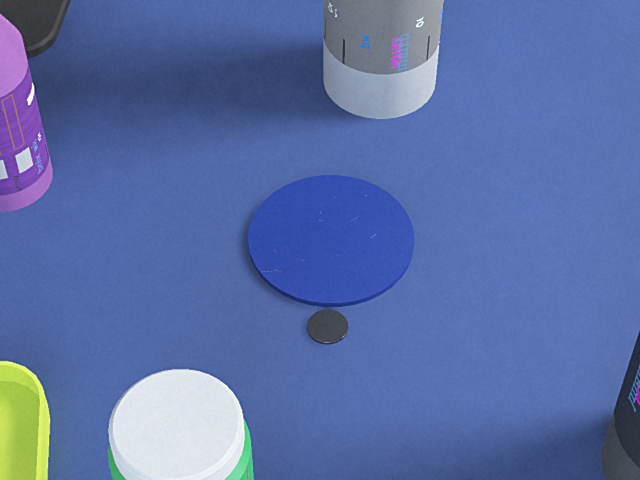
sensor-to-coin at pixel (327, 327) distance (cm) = 75.7
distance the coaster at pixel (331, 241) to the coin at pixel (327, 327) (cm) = 6.3
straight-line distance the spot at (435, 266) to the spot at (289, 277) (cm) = 8.8
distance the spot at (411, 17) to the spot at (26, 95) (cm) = 23.6
